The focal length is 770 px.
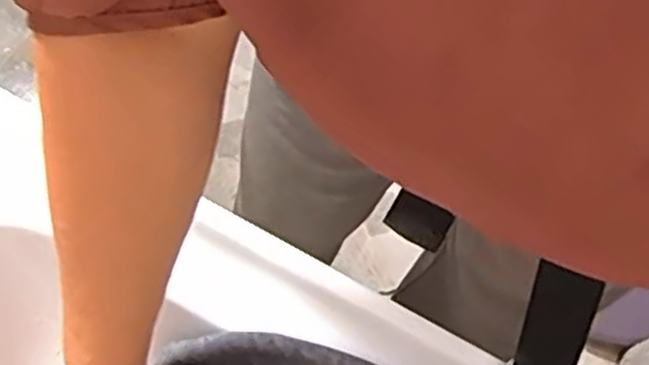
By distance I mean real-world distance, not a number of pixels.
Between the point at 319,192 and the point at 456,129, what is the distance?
0.438m

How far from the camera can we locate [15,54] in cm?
145.0

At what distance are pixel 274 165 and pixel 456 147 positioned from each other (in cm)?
42.3

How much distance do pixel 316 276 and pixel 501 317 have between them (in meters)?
0.440

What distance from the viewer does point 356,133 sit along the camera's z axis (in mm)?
266

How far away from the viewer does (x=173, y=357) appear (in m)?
0.469

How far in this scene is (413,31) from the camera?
0.809 feet

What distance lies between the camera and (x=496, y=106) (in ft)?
0.874

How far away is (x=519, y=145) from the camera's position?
273 millimetres

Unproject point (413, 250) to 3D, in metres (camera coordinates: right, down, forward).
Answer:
(0.150, 0.117, 1.342)

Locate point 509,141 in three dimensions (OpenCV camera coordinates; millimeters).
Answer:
(63, -14, 273)

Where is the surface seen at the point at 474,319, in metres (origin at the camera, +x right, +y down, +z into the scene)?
(0.168, 0.157, 0.894)

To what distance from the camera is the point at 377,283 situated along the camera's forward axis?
52.46 inches

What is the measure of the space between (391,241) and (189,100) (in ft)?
3.406

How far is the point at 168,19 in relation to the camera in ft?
1.001

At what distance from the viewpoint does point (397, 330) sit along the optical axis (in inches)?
18.93
